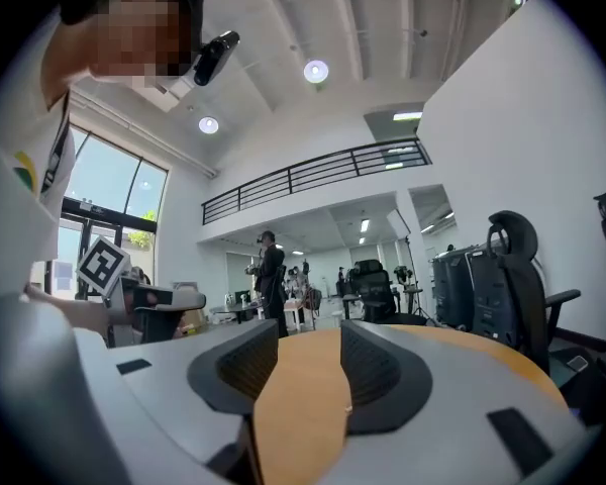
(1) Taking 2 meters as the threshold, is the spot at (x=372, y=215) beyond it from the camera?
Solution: yes
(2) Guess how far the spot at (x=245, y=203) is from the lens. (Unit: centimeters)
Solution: The camera is 386.5 centimeters from the spot at (x=245, y=203).
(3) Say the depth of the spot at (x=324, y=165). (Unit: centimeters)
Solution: 335.3 centimeters.
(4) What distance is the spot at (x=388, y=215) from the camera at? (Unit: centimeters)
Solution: 212.7 centimeters.
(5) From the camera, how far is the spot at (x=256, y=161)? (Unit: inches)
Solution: I'd estimate 158.1 inches.
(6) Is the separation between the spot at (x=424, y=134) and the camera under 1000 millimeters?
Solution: no
